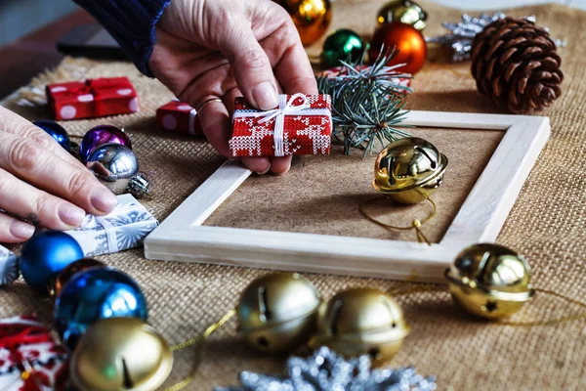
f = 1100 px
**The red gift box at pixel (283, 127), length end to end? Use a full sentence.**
The estimate for the length of the red gift box at pixel (283, 127) is 6.2 cm.

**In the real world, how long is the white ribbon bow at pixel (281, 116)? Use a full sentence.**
Along its longest axis, the white ribbon bow at pixel (281, 116) measures 6.0 cm.

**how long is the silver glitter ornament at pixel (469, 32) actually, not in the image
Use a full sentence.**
The length of the silver glitter ornament at pixel (469, 32) is about 11.5 cm.

